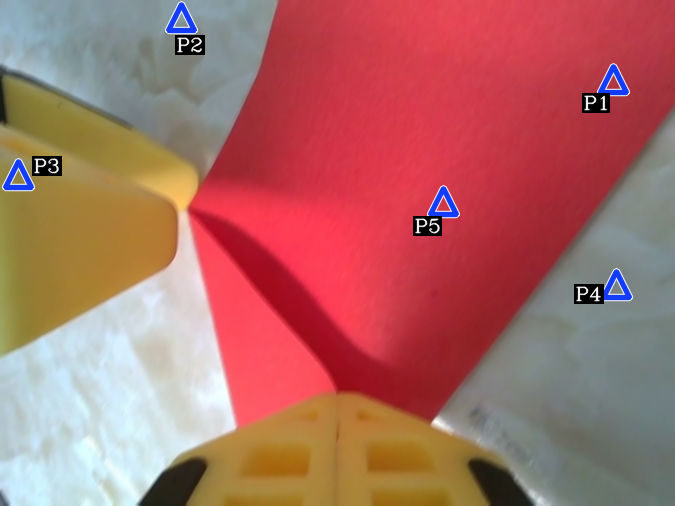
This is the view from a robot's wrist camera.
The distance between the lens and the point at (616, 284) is 83 millimeters.
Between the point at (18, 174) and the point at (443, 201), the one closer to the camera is the point at (18, 174).
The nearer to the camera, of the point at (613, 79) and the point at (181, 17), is the point at (613, 79).
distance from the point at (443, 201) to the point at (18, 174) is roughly 84 millimeters
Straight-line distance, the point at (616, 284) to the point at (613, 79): 41 millimeters.
